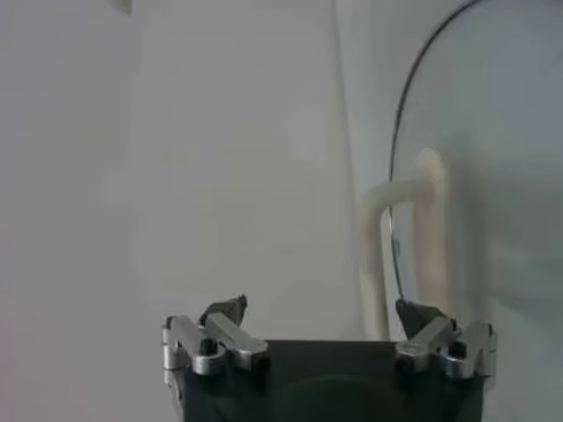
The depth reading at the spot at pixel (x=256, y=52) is 50 centimeters.
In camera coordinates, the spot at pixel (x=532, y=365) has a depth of 17 centimeters.
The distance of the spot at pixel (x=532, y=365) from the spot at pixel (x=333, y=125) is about 39 centimeters.
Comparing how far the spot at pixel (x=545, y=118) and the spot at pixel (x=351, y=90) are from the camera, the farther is the spot at pixel (x=351, y=90).
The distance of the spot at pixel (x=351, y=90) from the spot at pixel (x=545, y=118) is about 34 centimeters.
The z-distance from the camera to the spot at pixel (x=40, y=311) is 55 centimeters.
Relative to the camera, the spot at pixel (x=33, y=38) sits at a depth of 50 centimeters.
